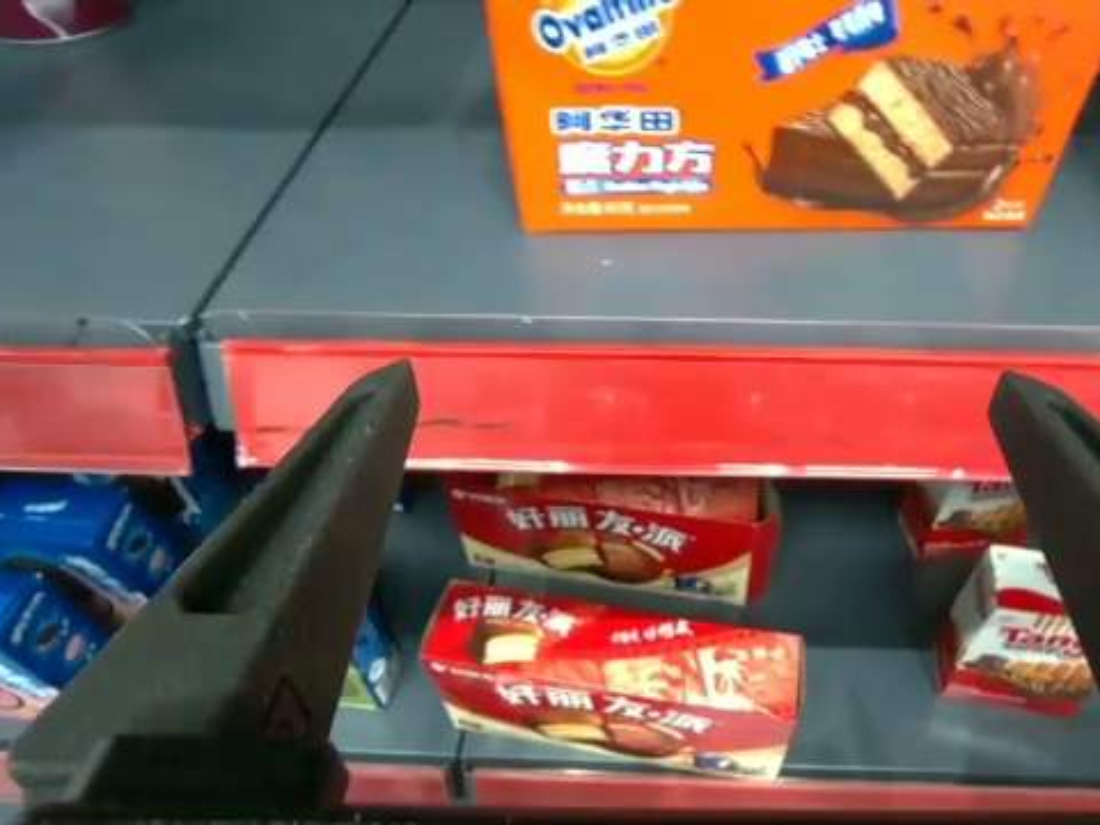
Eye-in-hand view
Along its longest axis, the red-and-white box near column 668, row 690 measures 24.3 centimetres.
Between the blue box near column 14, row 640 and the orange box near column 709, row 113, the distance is 55.3 centimetres.
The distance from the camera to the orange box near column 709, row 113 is 23.3 centimetres.
